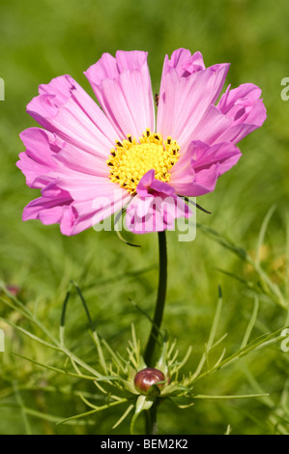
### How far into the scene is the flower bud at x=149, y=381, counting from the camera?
It's 0.202 m away.

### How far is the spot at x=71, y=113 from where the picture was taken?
I'd say 0.223 m.

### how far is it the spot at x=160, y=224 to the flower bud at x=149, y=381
I'd say 0.042 m.

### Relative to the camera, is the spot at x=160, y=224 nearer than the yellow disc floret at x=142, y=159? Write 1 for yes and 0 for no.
1

